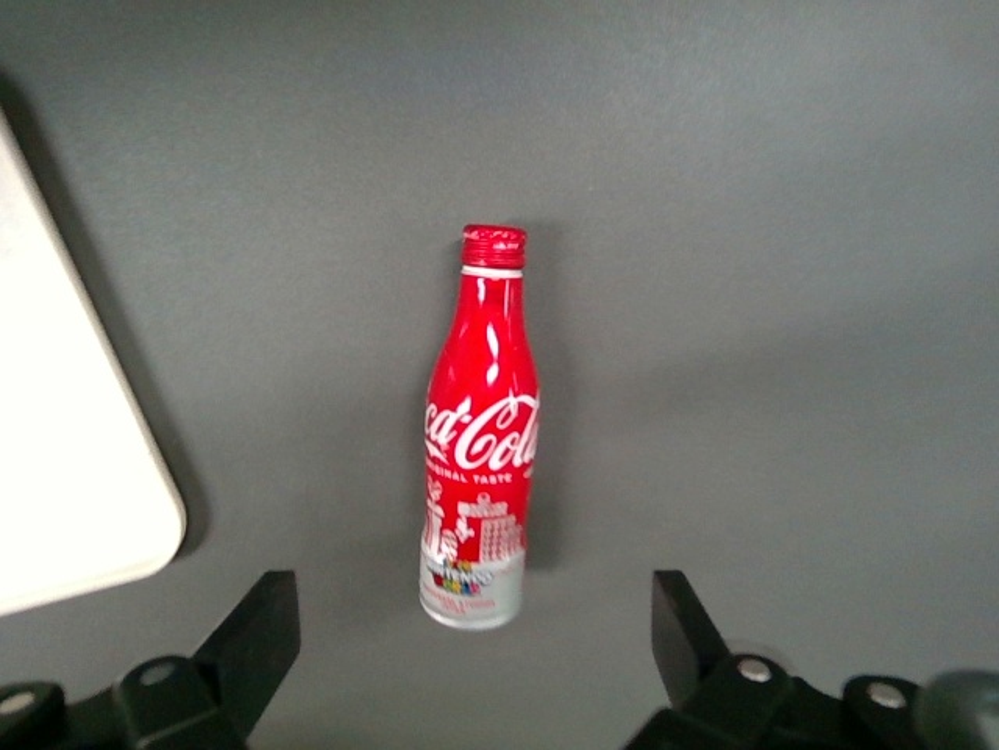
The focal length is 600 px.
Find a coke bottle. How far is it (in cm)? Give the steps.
Position in the image: (481, 427)
Edges: (473, 630), (490, 225)
Apparent span = sqrt((490 - 473)^2 + (630 - 225)^2) = 405 px
Actual span ≈ 18.5 cm
Distance from the camera = focal length * actual span / apparent span = 600 * 18.5 / 405 = 27.4 cm
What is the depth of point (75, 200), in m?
0.277
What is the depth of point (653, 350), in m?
0.298
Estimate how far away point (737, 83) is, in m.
0.268
